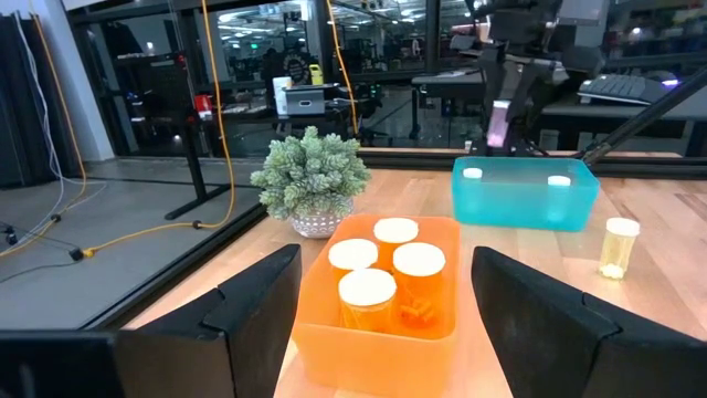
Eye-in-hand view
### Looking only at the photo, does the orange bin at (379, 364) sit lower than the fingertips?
yes

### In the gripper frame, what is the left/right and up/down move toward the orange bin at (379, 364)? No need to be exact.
1 cm right / 14 cm down

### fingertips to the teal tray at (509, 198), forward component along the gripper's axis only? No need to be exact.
36 cm

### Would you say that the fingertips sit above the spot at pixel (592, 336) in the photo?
yes

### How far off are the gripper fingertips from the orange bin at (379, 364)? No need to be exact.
17 cm

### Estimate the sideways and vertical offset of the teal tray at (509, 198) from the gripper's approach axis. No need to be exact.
20 cm right / 10 cm down

